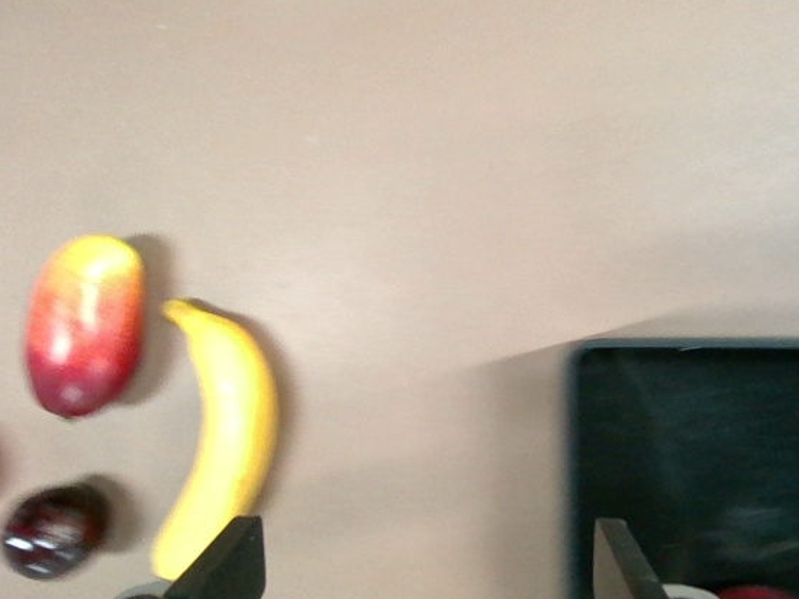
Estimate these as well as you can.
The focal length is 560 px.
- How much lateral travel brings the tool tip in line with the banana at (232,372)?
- The lateral move that lines the hand up with the banana at (232,372) is 13.4 centimeters left.
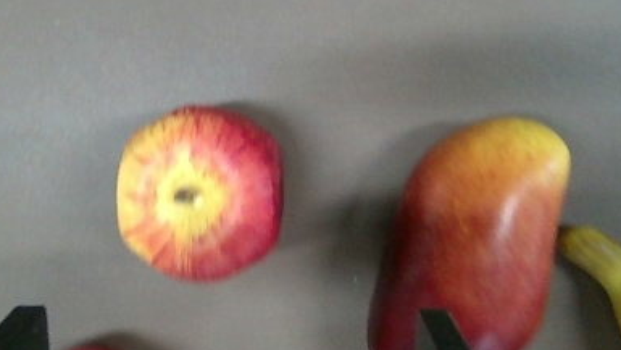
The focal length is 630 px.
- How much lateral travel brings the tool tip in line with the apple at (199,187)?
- The lateral move that lines the hand up with the apple at (199,187) is 1.7 centimeters left.
